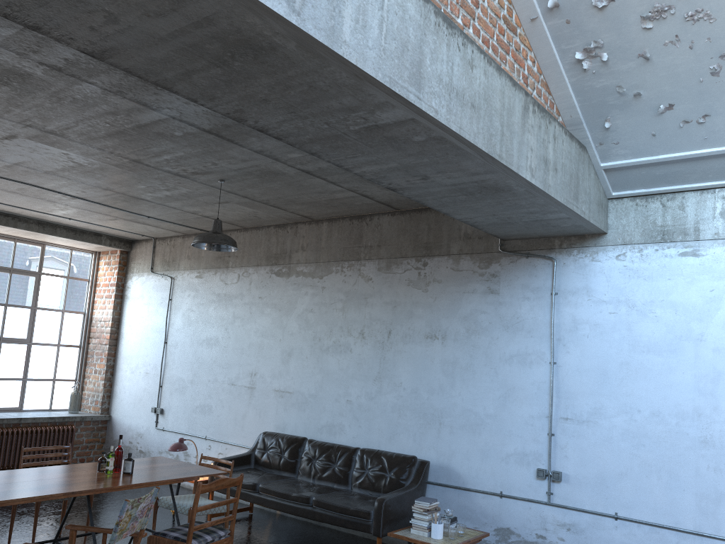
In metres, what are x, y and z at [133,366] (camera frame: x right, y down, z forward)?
(-3.88, 1.60, 10.63)

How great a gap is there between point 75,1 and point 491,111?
258cm

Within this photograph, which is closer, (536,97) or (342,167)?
(342,167)

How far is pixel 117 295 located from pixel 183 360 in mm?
2174

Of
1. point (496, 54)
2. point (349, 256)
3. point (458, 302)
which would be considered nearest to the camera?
point (496, 54)

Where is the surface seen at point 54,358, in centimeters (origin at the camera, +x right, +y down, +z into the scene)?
(-536, 150, 1094)

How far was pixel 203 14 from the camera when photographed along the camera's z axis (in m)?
2.64

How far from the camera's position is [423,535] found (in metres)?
5.86

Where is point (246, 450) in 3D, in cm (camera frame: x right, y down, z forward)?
(-161, 247, 871)

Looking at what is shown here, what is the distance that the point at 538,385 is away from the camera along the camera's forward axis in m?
6.35

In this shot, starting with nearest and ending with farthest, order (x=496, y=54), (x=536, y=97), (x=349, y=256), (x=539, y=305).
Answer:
(x=496, y=54), (x=536, y=97), (x=539, y=305), (x=349, y=256)

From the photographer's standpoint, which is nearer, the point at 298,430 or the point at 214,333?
the point at 298,430

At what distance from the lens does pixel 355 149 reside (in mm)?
4193

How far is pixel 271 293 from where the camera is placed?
8.88 metres

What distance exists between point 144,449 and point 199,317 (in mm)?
2380

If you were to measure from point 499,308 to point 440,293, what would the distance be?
30.0 inches

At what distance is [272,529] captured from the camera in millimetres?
7403

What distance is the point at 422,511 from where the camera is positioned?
19.4ft

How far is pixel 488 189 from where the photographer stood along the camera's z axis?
4.93 meters

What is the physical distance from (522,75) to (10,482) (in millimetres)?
5148

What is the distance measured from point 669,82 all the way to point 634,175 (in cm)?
111

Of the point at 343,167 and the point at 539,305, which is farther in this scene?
the point at 539,305

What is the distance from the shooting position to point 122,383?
424 inches
